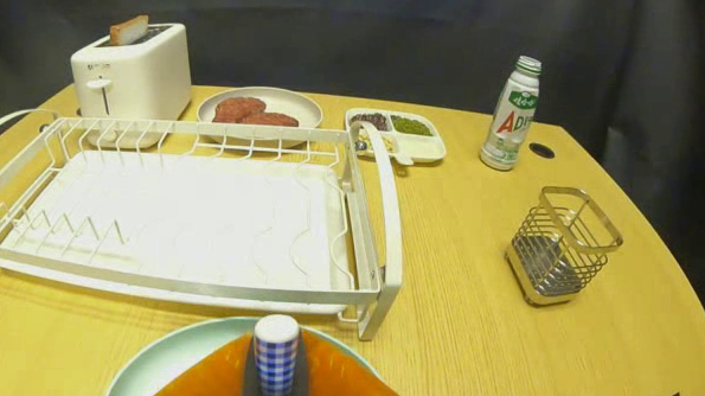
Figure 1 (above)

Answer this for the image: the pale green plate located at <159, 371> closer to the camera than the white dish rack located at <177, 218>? Yes
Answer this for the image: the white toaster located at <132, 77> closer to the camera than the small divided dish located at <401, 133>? Yes
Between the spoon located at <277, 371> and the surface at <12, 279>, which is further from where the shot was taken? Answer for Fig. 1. That would be the surface at <12, 279>.
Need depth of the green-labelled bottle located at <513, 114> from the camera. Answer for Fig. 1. Approximately 0.528 metres.
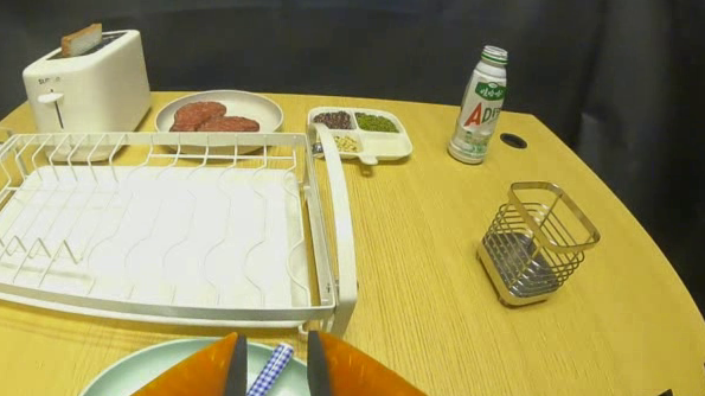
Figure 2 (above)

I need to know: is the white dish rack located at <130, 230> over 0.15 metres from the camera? Yes
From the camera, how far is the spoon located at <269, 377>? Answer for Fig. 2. 0.231 metres from the camera.
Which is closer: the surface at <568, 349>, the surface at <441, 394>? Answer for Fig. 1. Looks like the surface at <441, 394>.
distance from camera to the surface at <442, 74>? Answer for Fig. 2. It's 0.871 metres away.
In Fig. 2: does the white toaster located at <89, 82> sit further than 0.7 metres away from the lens No
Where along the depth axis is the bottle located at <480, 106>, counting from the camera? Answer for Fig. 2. Around 0.518 metres.
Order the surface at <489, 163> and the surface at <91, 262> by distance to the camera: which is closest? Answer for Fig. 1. The surface at <91, 262>, it seems.
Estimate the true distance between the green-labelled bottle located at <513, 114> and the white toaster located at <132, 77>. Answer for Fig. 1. That's roughly 0.526 metres.
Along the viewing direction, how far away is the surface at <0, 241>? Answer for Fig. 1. It's roughly 0.295 metres from the lens.
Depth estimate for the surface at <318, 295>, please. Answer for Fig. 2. It's about 0.329 metres away.
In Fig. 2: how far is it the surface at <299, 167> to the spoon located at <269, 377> Just about 0.324 metres.
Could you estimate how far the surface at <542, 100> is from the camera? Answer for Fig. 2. That's 0.968 metres.
